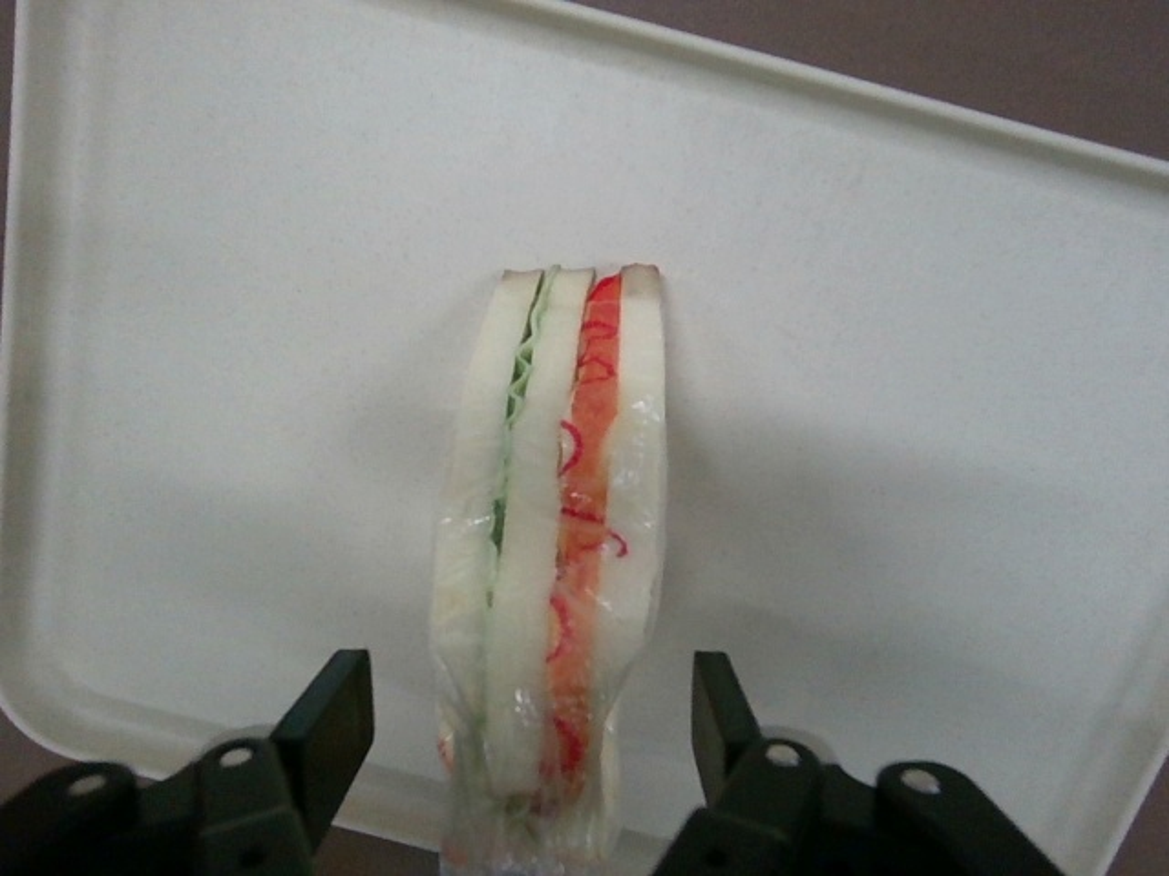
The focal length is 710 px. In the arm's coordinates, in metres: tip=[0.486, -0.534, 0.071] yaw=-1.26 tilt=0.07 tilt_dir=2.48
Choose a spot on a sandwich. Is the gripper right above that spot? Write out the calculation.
Sandwich: pixel (550, 566)
Where the gripper would land: (537, 674)
Error right in the picture ≈ 0.004 m
Error up in the picture ≈ 0.028 m
Picture right, in the arm's axes = (cos(yaw), sin(yaw)) = (cos(-1.26), sin(-1.26)) = (0.306, -0.952)
Picture up, in the arm's axes = (-sin(yaw), cos(yaw)) = (0.952, 0.306)
Move = error right × picture right + error up × picture up = 0.004 × (0.306, -0.952) + 0.028 × (0.952, 0.306) = (0.028, 0.005) m
New position = tip + move = (0.486, -0.534) + (0.028, 0.005) = (0.514, -0.529) m
Distance to move = √(0.028² + 0.005²) = 0.028 m
Lined up (within 0.02 m)? 0.028 ≥ 0.02, so no
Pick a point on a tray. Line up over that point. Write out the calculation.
Tray: pixel (220, 329)
Where the gripper would land: (537, 674)
Error right in the picture ≈ -0.104 m
Error up in the picture ≈ 0.078 m
Picture right, in the arm's axes = (cos(yaw), sin(yaw)) = (cos(-1.26), sin(-1.26)) = (0.306, -0.952)
Picture up, in the arm's axes = (-sin(yaw), cos(yaw)) = (0.952, 0.306)
Move = error right × picture right + error up × picture up = -0.104 × (0.306, -0.952) + 0.078 × (0.952, 0.306) = (0.042, 0.123) m
New position = tip + move = (0.486, -0.534) + (0.042, 0.123) = (0.528, -0.411) m
Distance to move = √(0.042² + 0.123²) = 0.130 m
Already lined up (within 0.02 m)? 0.130 ≥ 0.02, so no
